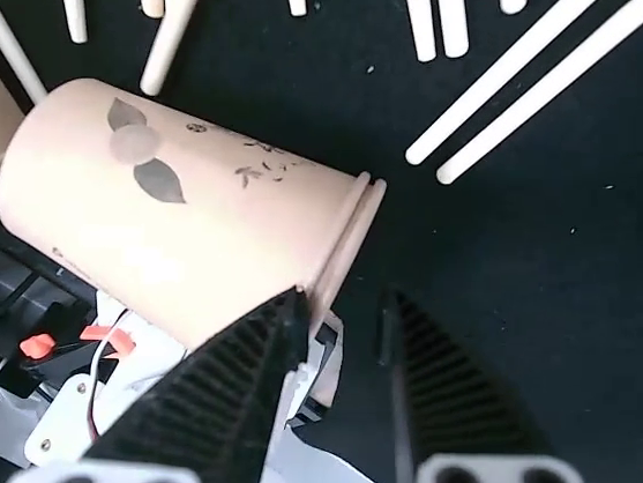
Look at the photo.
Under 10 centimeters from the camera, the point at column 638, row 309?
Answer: No
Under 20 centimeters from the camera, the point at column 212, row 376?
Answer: Yes
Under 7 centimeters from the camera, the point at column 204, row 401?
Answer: No
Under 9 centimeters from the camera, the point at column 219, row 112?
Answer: No
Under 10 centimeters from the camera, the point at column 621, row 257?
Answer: No
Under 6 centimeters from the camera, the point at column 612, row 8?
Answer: No
